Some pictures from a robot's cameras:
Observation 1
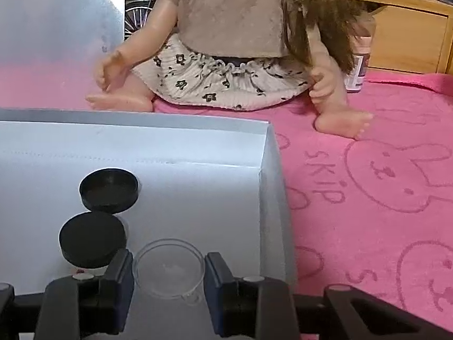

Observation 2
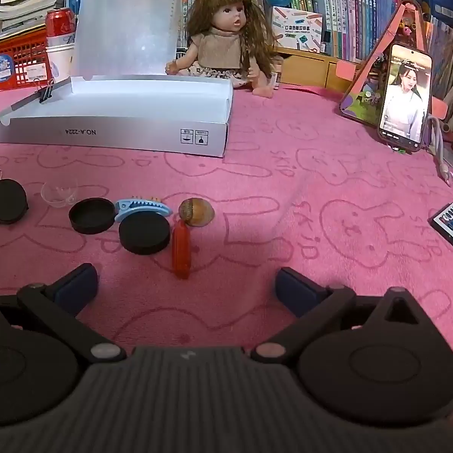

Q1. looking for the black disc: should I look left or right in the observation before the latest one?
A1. left

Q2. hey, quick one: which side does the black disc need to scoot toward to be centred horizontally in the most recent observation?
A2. right

